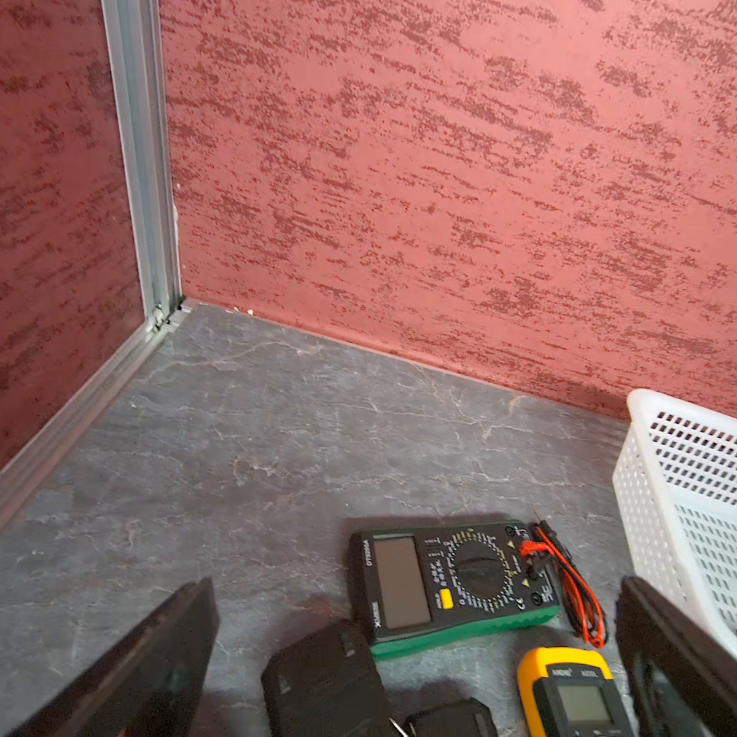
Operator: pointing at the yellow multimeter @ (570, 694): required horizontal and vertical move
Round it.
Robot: Right 11cm and down 23cm.
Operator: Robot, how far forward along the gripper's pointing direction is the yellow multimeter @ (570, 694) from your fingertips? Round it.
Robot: 10cm.
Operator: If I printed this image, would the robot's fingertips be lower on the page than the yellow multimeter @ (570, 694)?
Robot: No.
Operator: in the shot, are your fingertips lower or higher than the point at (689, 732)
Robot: Higher.
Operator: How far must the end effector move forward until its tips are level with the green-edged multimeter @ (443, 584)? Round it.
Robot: 16cm.
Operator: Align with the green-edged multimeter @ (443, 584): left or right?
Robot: Right.
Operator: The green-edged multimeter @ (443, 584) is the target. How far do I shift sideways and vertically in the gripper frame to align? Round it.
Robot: Right 2cm and down 20cm.
